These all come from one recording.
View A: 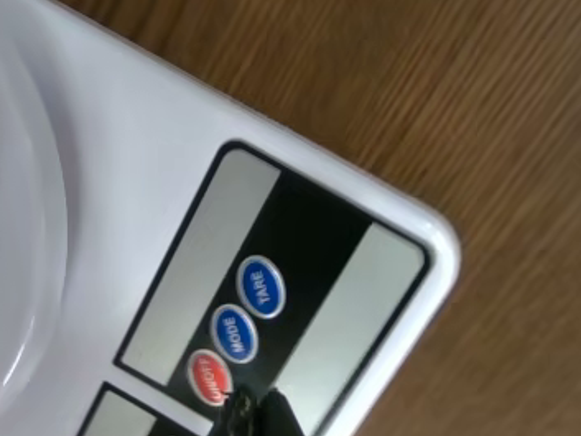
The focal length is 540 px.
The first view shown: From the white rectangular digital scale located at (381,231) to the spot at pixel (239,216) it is 3.4 centimetres.
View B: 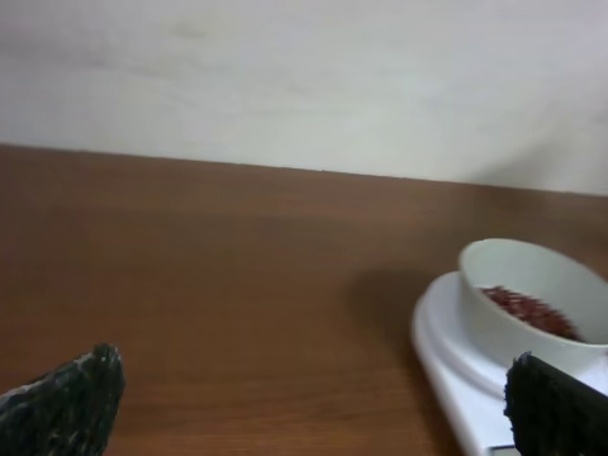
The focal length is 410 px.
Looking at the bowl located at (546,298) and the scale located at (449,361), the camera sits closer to the scale.
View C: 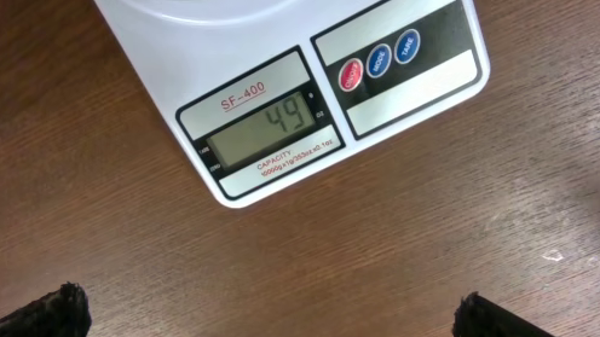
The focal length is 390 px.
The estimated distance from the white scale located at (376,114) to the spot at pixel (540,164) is 10.3 centimetres.
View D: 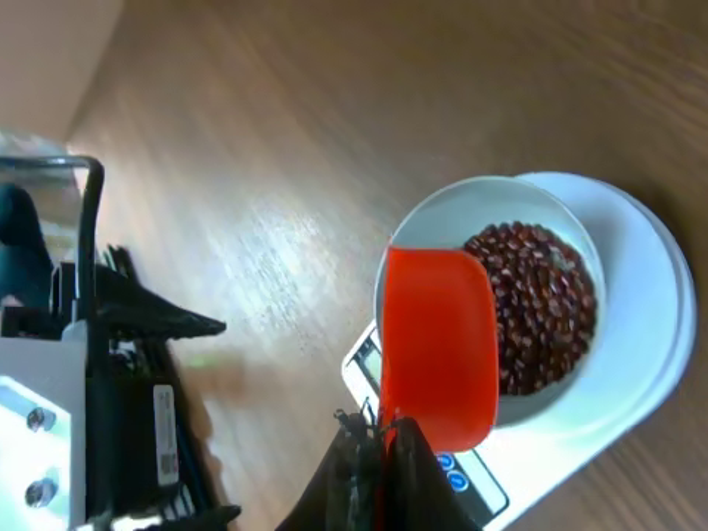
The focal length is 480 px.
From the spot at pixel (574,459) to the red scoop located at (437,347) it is 18.8 centimetres.
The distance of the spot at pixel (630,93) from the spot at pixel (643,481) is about 21.8 centimetres.
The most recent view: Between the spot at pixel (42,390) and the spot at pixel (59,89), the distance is 89.3 centimetres.
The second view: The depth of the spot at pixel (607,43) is 59.1 centimetres.
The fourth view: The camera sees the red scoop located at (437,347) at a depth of 10.7 centimetres.
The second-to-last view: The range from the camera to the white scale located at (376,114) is 19.8 centimetres.
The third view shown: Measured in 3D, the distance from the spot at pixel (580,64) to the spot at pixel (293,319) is 21.4 centimetres.
